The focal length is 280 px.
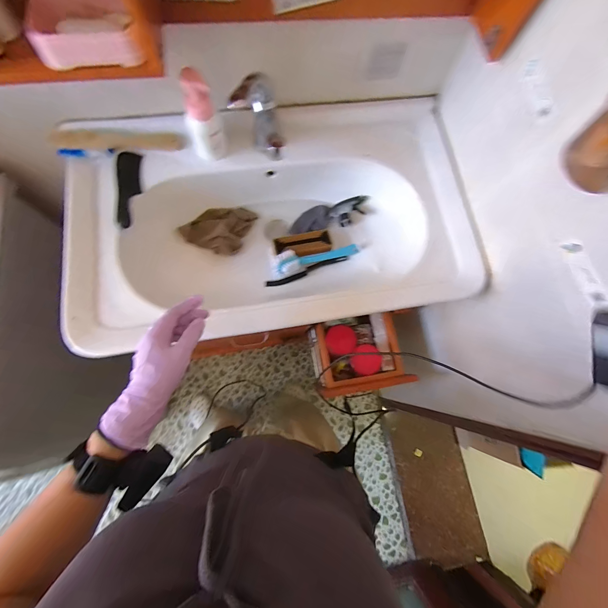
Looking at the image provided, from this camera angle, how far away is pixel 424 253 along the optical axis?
2.015 feet

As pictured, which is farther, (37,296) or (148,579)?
(37,296)

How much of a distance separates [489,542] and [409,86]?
173.7cm

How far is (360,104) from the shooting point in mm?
659

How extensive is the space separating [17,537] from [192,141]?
64.8 cm

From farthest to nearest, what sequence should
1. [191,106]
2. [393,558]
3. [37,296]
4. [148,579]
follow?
[393,558]
[37,296]
[191,106]
[148,579]

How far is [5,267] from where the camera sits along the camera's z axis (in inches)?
22.70

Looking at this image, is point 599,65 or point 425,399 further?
point 425,399

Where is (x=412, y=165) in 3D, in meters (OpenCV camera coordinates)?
(0.254, -0.323, 0.654)

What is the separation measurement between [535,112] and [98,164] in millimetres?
787

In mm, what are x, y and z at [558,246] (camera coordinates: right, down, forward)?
(393, -89, 435)

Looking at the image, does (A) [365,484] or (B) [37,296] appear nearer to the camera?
(B) [37,296]

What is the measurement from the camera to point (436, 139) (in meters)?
0.639

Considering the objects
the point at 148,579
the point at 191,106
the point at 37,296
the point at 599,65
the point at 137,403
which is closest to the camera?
the point at 148,579

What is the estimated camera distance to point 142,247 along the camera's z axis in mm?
596

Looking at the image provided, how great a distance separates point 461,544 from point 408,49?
169.4cm

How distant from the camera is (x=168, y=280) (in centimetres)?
65.2

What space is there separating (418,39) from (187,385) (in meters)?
1.392

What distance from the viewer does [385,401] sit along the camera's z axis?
126.9cm

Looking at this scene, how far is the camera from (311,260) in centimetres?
66.1

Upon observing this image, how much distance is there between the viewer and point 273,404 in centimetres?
132.2

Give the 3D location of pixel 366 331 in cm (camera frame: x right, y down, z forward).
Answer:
(17.9, 7.9, 81.0)

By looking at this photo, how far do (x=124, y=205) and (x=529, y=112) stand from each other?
744mm
